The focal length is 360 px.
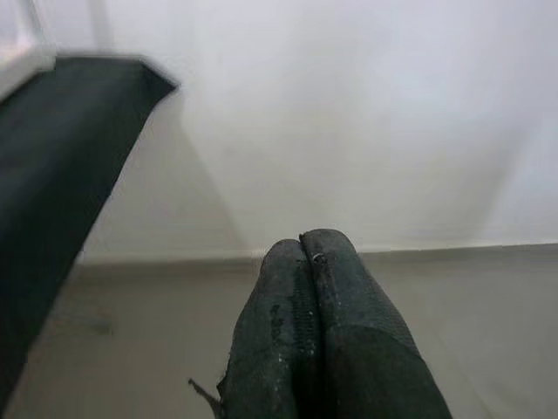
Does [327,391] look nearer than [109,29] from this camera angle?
Yes

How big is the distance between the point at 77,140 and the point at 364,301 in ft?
1.45

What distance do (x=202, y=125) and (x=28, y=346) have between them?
26.11 inches

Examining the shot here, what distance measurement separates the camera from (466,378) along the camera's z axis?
902 mm

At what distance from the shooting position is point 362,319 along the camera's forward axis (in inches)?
2.43

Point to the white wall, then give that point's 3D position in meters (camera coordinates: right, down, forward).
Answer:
(367, 114), at (0.215, -0.235, 0.895)

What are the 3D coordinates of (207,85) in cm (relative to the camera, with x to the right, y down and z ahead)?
(-17.2, -28.0, 81.4)

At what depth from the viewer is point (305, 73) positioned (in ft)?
2.70

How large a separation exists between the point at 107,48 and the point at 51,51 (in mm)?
166

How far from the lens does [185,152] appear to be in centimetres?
89.7

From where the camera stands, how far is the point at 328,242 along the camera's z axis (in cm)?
8.6

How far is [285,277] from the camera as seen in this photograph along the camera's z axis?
0.07 m

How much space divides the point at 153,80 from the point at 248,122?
0.826 feet

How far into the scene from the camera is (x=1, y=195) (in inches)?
12.13

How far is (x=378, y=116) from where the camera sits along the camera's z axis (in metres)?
0.90

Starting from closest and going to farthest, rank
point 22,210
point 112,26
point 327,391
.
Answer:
1. point 327,391
2. point 22,210
3. point 112,26

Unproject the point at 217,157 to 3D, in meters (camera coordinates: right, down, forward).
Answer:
(-0.166, -0.130, 0.917)

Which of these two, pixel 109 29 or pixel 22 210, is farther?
pixel 109 29
